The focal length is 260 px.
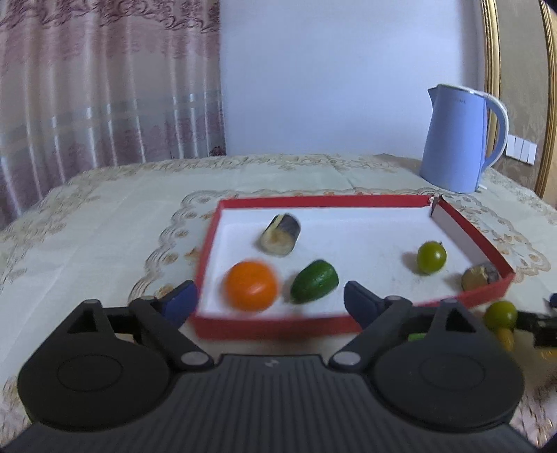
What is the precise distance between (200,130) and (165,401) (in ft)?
4.25

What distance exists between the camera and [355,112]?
1.01 metres

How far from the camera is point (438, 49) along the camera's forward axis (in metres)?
0.72

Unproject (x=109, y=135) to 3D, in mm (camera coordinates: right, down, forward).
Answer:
(-587, -307, 767)

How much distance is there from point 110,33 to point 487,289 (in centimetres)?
115.0

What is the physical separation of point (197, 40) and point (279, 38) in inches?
15.24

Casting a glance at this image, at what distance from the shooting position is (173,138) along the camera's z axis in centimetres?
105.6

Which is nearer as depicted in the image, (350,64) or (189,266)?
(189,266)

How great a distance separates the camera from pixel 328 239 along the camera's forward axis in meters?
0.30

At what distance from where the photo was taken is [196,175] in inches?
19.70

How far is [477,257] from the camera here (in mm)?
238

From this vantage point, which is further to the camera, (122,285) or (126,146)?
(126,146)

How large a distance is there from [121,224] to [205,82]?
3.466 ft

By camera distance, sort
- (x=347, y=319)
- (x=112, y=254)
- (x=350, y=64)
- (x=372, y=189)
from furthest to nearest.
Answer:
(x=350, y=64), (x=372, y=189), (x=112, y=254), (x=347, y=319)

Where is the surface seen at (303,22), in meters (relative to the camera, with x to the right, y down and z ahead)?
(0.137, -0.866, 0.885)

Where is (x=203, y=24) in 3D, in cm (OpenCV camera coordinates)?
(-33.6, -96.2, 97.4)

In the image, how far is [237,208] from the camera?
320 millimetres

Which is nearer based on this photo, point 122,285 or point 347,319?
point 347,319

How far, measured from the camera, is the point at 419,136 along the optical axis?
96.1 centimetres

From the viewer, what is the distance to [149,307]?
0.285 feet

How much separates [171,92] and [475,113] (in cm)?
108.6

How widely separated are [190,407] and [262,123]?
4.110 feet

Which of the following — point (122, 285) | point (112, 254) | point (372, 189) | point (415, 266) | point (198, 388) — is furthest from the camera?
point (372, 189)
